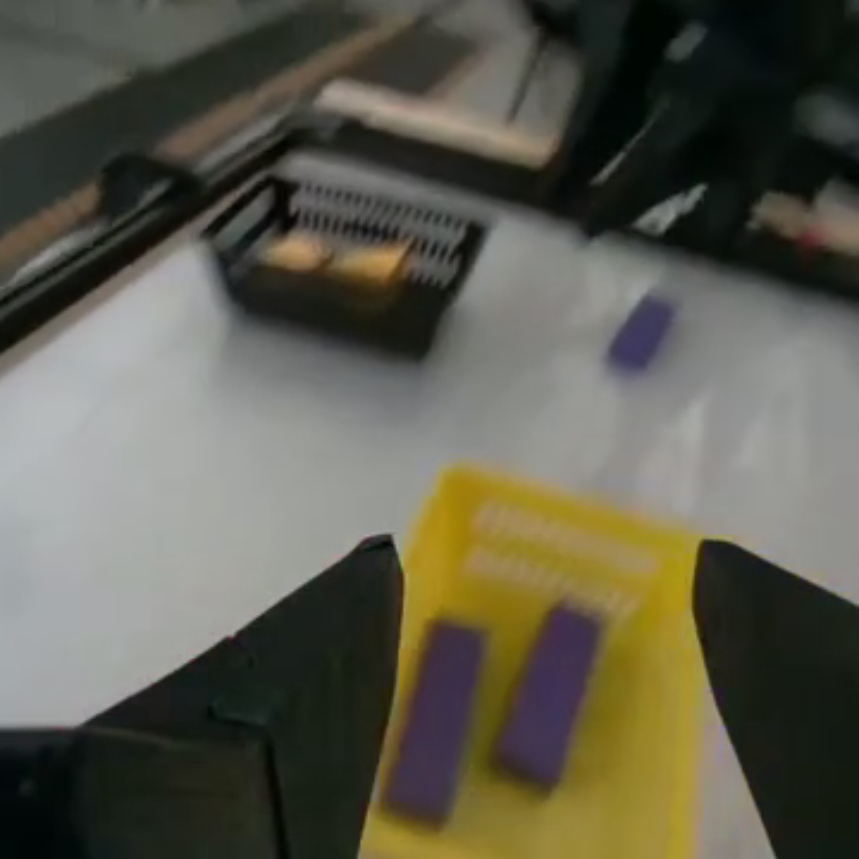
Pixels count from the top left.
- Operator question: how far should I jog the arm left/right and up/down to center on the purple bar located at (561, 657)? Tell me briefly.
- Move 0.9 inches to the right and 5.4 inches down.
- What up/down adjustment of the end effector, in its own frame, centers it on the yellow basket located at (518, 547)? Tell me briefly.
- It's 4.4 inches down in the gripper's frame.
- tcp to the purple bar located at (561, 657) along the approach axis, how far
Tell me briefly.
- 6.8 inches ahead.
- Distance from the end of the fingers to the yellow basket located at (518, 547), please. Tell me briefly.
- The yellow basket is 9.7 inches away.
